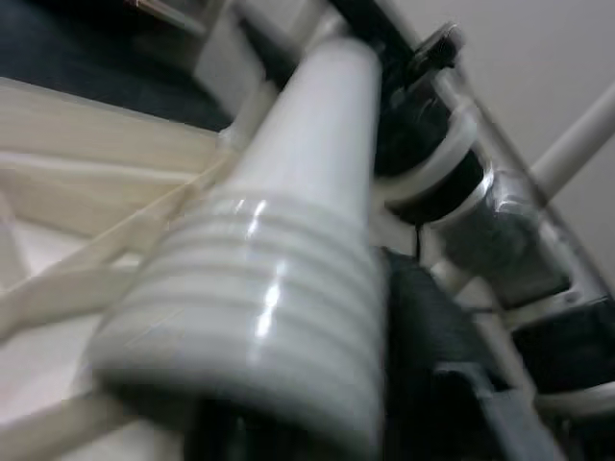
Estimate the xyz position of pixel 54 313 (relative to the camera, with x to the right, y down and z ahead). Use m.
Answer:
(-0.140, 0.045, 0.211)

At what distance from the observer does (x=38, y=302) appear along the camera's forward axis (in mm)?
210

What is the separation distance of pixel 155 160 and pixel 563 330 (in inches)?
14.74

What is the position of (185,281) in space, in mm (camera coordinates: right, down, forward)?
(-24, 10, 75)

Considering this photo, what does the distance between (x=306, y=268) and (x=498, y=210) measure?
0.530ft

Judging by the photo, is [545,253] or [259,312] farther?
[545,253]

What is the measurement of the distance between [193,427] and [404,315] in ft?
0.149

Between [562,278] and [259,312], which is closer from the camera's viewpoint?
[259,312]

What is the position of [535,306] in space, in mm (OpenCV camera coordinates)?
(143, 49, 245)

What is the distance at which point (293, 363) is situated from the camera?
0.213 ft

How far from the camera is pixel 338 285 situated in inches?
3.19

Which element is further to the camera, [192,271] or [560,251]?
[560,251]

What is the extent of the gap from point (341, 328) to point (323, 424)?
1.7 cm

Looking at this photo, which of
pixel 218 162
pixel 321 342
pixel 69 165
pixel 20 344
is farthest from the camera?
pixel 218 162

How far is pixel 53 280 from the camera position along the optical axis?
0.220 metres

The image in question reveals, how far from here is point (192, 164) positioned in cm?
43.6

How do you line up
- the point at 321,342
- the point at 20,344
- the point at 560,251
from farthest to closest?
the point at 560,251, the point at 20,344, the point at 321,342

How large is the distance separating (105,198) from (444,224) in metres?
0.266

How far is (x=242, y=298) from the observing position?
0.235 feet

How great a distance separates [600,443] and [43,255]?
1.130 ft

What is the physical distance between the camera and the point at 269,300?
7.2cm

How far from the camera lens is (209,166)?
44.2cm

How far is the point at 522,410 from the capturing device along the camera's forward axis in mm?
62
